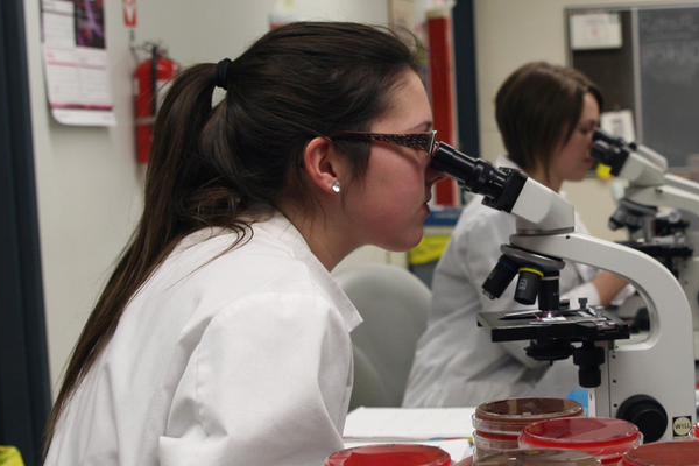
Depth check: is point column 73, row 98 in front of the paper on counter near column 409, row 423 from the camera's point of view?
no
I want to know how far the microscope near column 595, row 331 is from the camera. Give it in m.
1.23 meters
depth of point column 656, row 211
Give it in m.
2.14 meters
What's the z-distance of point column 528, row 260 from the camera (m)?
1.24 meters
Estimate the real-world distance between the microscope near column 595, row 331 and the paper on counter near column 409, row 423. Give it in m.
0.39 meters
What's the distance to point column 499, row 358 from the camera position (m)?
1.92 meters
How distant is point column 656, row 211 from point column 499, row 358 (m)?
0.39 meters
